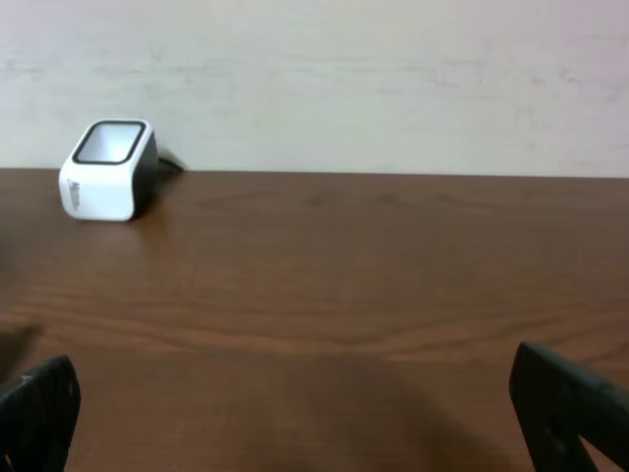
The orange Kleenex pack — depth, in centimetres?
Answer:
This image doesn't seem to have an orange Kleenex pack in it.
What's the distance to the surface at (478, 248) from the camera position, in centimetres?
Answer:
45.6 cm.
Which one is less deep in the scene, the surface at (186, 373) or the scanner?
Answer:
Going with the surface at (186, 373).
Work out how far the surface at (611, 97) is from the camera's viewpoint. In centimetres, please.
Answer:
Somewhere near 56.4 cm.
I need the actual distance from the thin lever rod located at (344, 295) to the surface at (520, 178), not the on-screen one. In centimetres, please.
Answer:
I don't see a thin lever rod.
